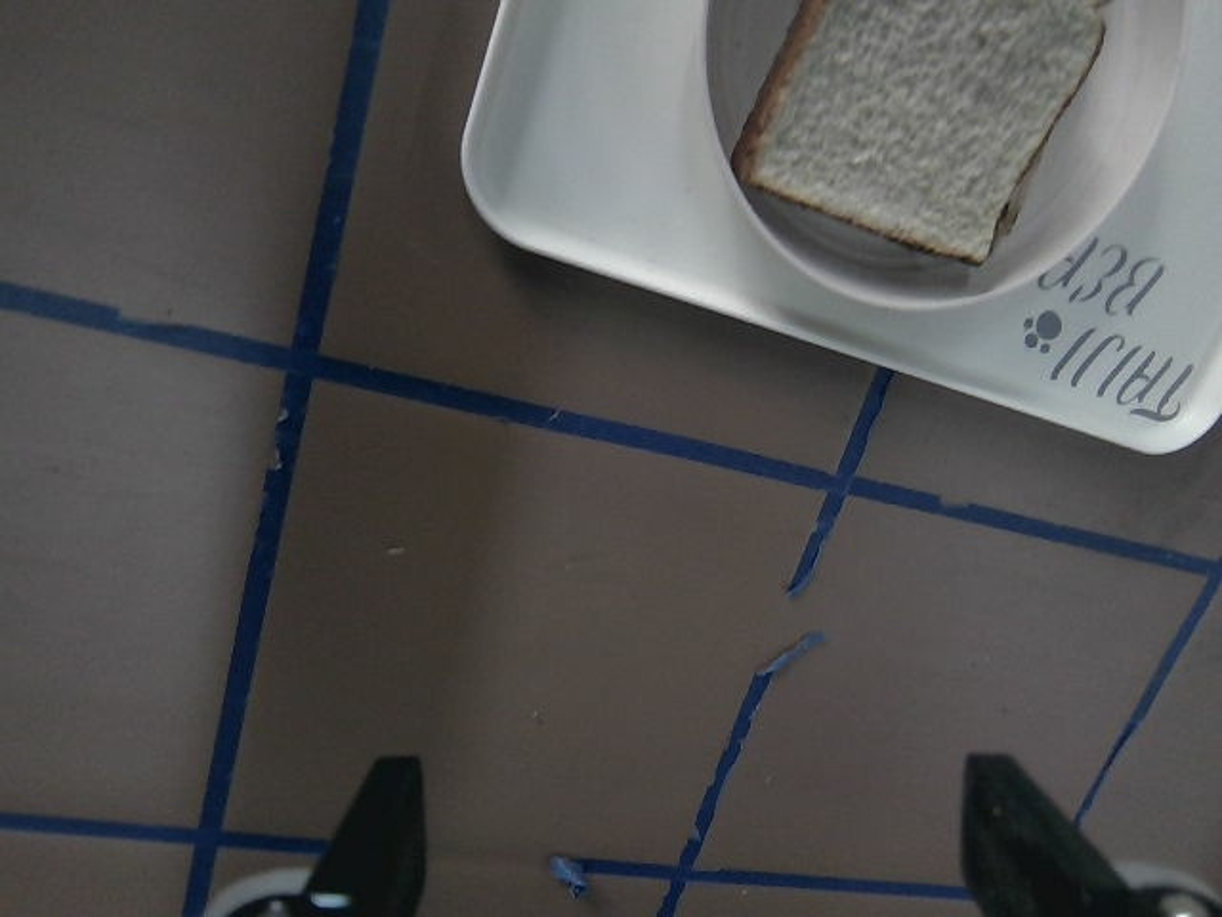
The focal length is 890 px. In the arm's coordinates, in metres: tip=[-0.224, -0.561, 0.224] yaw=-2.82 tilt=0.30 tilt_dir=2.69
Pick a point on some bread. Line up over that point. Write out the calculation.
Bread: at (902, 119)
Spot straight below the gripper: (530, 434)
Error right in the picture ≈ 0.138 m
Error up in the picture ≈ 0.120 m
Picture right, in the arm's axes = (cos(yaw), sin(yaw)) = (cos(-2.82), sin(-2.82)) = (-0.949, -0.316)
Picture up, in the arm's axes = (-sin(yaw), cos(yaw)) = (0.316, -0.949)
Move = error right * picture right + error up * picture up = 0.138 * (-0.949, -0.316) + 0.120 * (0.316, -0.949) = (-0.093, -0.157) m
Target = tip + move = (-0.224, -0.561) + (-0.093, -0.157) = (-0.317, -0.718) m
Distance to move = sqrt((-0.093)^2 + (-0.157)^2) = 0.182 m
Lined up before the move (within 0.02 m)? 0.182 >= 0.02, so no
